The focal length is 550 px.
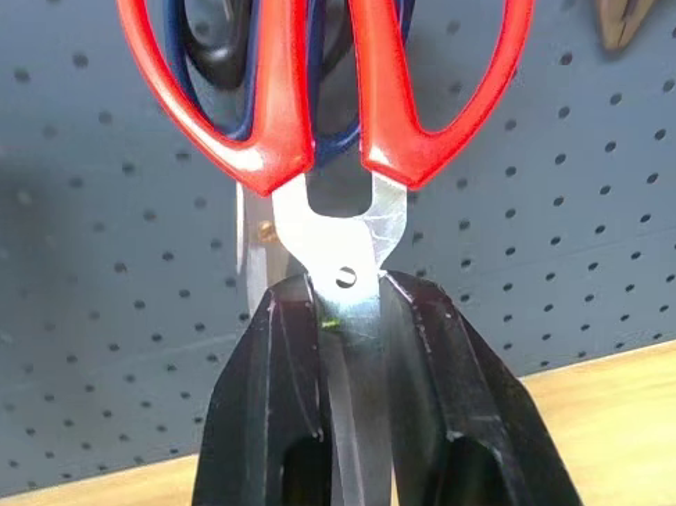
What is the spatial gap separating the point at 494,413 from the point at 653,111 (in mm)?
243

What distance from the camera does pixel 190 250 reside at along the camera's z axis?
26.2cm

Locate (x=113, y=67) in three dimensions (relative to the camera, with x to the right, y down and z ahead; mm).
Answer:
(-88, -73, 208)

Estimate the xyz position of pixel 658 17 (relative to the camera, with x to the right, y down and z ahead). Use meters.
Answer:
(0.134, -0.099, 0.235)

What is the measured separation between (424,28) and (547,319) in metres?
0.190

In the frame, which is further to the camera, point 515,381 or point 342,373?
point 342,373

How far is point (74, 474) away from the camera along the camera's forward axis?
1.151 feet

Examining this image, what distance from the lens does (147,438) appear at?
33.9cm

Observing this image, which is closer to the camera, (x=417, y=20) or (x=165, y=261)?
(x=417, y=20)

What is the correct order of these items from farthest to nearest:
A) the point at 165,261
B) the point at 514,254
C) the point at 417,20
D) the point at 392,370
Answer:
1. the point at 514,254
2. the point at 165,261
3. the point at 417,20
4. the point at 392,370

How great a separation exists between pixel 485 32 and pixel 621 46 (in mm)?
62

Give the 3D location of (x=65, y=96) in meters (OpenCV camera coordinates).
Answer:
(-0.109, -0.063, 0.212)

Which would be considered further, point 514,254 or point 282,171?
point 514,254

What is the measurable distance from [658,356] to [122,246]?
0.322 meters

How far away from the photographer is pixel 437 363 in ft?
0.246

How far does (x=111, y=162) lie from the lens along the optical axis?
0.755ft

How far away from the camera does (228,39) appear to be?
0.635ft

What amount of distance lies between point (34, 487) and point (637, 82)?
42.3 centimetres

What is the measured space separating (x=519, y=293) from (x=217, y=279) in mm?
166

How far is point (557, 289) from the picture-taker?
1.034 ft

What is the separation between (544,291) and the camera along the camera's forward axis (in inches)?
12.40

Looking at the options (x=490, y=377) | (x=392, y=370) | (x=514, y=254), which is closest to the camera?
(x=490, y=377)

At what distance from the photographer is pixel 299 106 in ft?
0.323
